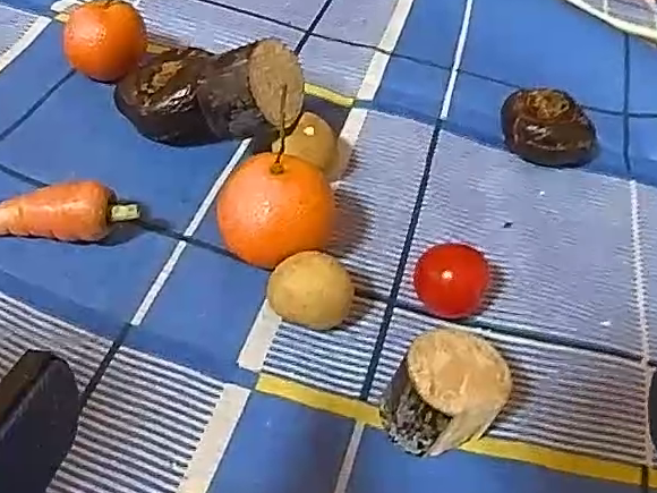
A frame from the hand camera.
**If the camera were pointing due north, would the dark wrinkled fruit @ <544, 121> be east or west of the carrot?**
east

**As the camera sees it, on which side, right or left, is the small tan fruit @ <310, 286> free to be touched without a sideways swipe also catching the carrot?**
right

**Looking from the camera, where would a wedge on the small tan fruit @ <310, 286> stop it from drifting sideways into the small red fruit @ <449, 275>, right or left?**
right

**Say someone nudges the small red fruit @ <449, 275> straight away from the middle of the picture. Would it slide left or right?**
right

